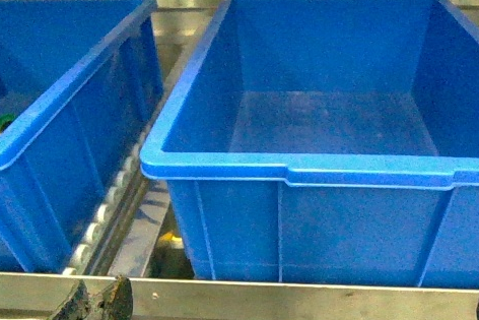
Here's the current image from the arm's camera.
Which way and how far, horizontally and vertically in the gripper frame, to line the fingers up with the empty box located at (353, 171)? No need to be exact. To line the gripper up with the empty box located at (353, 171) in its own frame, it should move 5 cm to the right and 6 cm down.
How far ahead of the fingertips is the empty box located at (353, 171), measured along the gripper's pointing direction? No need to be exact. The empty box located at (353, 171) is 19 cm ahead.
